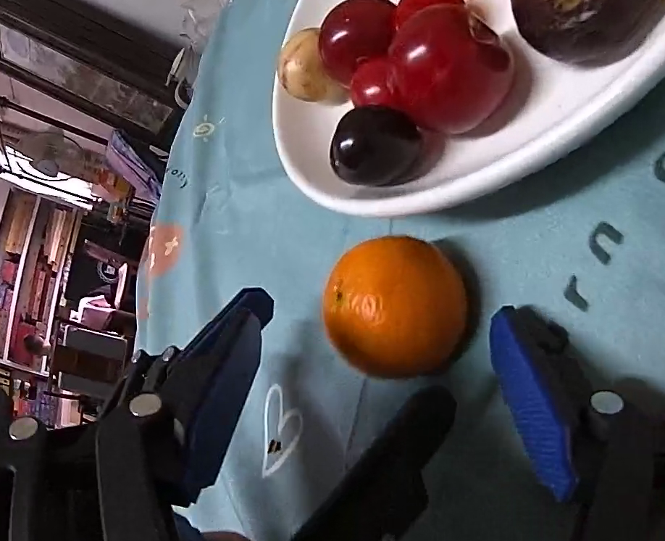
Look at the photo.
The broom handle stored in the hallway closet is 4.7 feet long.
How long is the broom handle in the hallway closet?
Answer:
4.7 feet
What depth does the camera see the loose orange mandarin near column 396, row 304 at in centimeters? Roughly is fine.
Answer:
12 cm
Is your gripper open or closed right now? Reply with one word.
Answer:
Open
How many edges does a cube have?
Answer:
A cube has twelve edges.
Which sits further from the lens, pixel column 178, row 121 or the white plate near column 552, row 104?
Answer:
pixel column 178, row 121
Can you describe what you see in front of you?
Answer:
I see an orange citrus fruit resting on a teal tablecloth between dark gripper fingers with blue pads. Above it is a white plate holding shiny red and dark fruits, along with a small tan one. On the left, the view opens onto a cluttered room with shelves, and the room appears tilted sideways.
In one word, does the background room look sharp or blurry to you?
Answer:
Blurry
